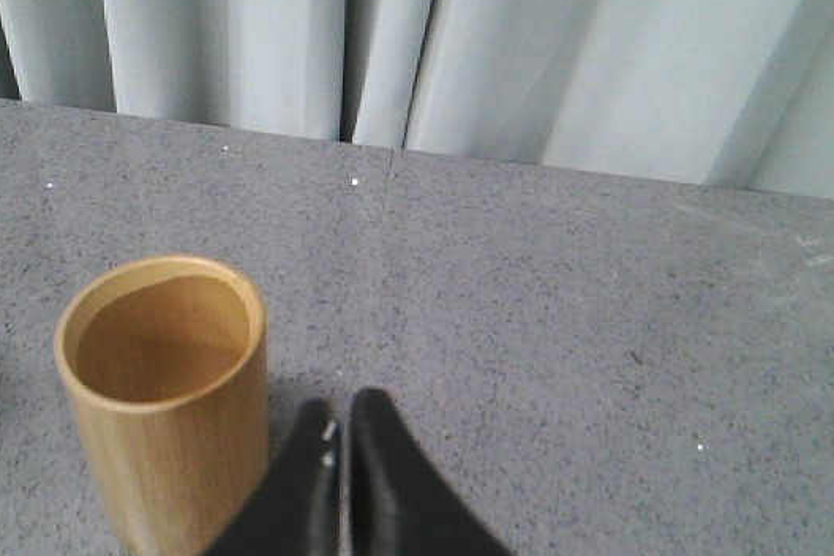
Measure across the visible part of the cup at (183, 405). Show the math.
Physical size ≈ 7.3 cm
Edge pixels: (80, 439), (265, 379)
Size in the image = √((265 - 80)² + (439 - 379)²) = 194 px
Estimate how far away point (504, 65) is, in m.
0.579
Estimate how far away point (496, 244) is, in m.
0.545
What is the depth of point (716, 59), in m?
0.547
